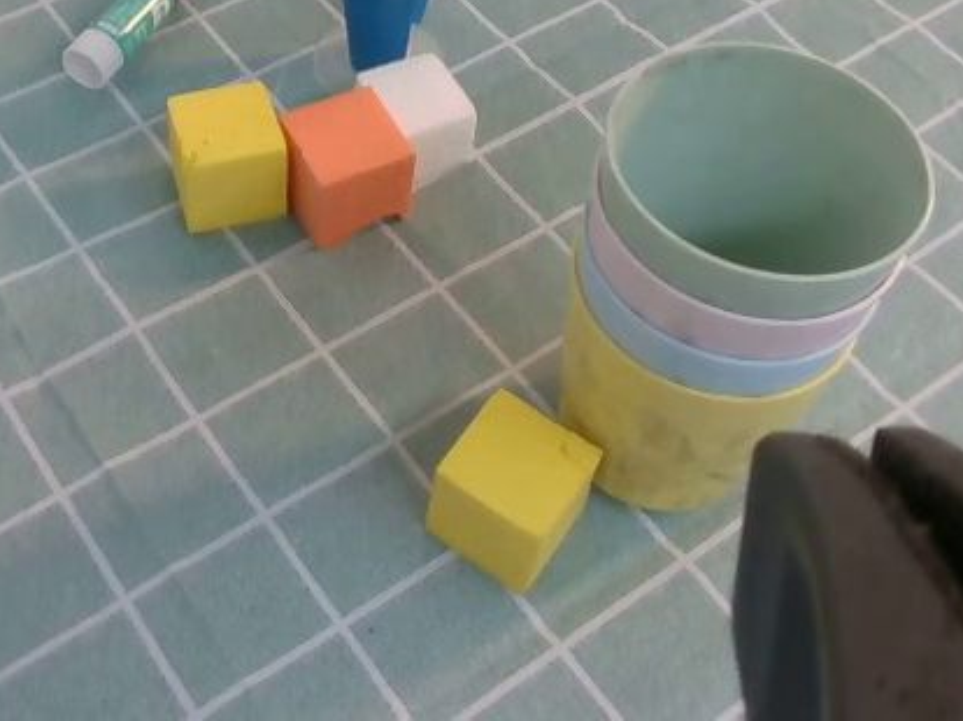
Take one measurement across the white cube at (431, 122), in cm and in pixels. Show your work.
Actual span ~ 4.4 cm
Edge pixels: (398, 61), (456, 167)
Span in pixels = sqrt((456 - 398)**2 + (167 - 61)**2) = 121 px
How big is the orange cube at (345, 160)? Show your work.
Actual span ~ 4.6 cm
Edge pixels: (324, 101), (370, 225)
Span in pixels = sqrt((370 - 324)**2 + (225 - 101)**2) = 132 px
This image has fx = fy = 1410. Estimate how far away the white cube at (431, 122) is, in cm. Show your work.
Distance from the camera = focal length * actual span / span in pixels = 1410 * 4.4 / 121 = 51.3 cm
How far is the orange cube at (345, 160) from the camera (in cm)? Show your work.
Distance from the camera = focal length * actual span / span in pixels = 1410 * 4.6 / 132 = 49.1 cm
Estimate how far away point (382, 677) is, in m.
0.392
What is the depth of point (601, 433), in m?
0.397
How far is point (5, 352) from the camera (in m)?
0.456
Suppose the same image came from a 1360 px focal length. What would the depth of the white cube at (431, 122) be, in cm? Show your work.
Distance from the camera = focal length * actual span / span in pixels = 1360 * 4.4 / 121 = 49.5 cm
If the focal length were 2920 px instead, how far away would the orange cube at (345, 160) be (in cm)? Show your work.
Distance from the camera = focal length * actual span / span in pixels = 2920 * 4.6 / 132 = 101.8 cm
